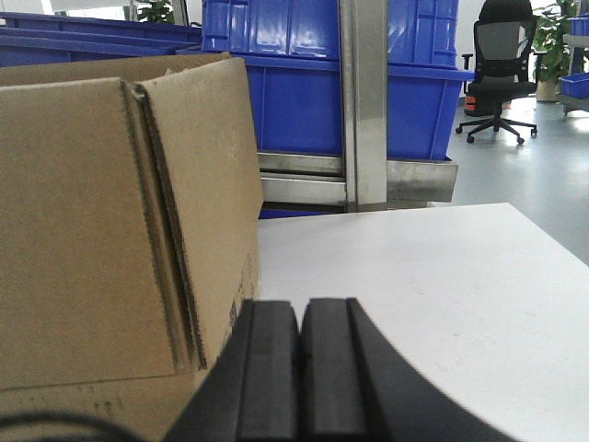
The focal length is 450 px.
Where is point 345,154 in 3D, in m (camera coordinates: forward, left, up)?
(0.715, -0.079, 0.080)

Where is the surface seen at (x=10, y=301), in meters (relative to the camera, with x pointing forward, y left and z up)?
(0.228, 0.142, -0.048)

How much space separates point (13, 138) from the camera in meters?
0.20

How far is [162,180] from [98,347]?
0.322ft

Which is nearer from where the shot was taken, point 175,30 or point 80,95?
point 80,95

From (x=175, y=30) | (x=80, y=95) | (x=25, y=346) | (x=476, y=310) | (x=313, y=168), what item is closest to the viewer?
(x=80, y=95)

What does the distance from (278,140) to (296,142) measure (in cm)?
3.1

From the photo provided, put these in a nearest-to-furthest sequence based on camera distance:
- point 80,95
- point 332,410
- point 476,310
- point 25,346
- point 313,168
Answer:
1. point 332,410
2. point 80,95
3. point 25,346
4. point 476,310
5. point 313,168

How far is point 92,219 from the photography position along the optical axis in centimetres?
21.1

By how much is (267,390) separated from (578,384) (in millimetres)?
379

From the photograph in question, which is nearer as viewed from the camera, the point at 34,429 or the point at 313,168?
the point at 34,429

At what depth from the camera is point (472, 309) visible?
460mm

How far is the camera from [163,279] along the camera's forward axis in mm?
227

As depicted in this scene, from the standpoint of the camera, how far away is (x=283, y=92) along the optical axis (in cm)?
73.8

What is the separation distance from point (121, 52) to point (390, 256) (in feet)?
1.66

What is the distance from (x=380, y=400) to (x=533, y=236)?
0.61m

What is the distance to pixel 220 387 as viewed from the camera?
7.8cm

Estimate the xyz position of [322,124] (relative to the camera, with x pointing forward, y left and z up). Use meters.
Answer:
(0.756, -0.046, 0.134)

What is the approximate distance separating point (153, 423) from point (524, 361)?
11.88 inches

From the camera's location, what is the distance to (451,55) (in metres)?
0.73

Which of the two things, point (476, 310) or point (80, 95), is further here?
point (476, 310)

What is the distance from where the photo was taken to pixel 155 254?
220 millimetres

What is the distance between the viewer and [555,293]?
18.81 inches
